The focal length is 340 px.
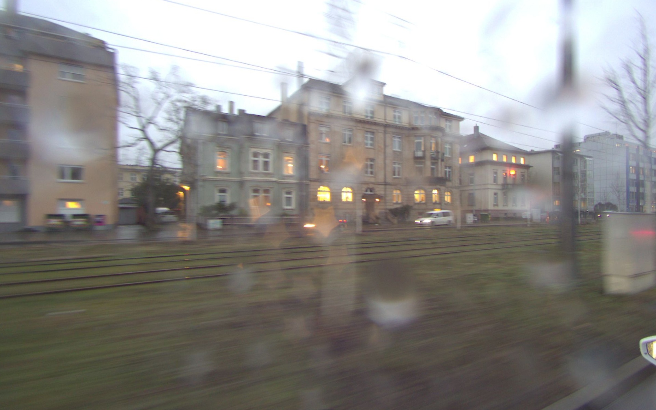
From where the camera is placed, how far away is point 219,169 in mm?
36039

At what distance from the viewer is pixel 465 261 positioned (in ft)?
30.9

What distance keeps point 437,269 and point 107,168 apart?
31447mm

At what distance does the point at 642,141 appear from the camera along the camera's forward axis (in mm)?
9257

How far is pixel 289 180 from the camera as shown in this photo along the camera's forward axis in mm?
40323

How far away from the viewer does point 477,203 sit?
61.0 m

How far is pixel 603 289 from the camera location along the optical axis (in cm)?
597

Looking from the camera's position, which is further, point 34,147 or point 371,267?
point 34,147

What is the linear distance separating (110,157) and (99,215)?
501 centimetres

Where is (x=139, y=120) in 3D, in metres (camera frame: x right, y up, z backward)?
(-17.10, 7.49, -30.11)

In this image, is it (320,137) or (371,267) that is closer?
(371,267)

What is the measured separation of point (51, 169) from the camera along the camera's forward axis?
91.4ft

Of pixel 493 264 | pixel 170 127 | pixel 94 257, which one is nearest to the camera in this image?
pixel 493 264

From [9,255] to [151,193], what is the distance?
20.6 metres

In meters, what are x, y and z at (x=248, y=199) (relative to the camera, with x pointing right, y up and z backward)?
(-8.91, 0.82, -36.43)

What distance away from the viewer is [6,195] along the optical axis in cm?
2751

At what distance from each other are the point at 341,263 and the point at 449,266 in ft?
9.28

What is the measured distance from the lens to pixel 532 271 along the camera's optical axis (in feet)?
25.4

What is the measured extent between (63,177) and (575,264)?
130ft

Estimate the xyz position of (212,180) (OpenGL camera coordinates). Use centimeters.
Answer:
(-1257, 278, -3577)

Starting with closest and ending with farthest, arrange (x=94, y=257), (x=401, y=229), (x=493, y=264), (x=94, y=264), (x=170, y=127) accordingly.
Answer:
(x=493, y=264)
(x=94, y=264)
(x=94, y=257)
(x=401, y=229)
(x=170, y=127)

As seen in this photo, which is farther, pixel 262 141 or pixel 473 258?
pixel 262 141

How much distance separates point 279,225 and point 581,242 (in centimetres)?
2682
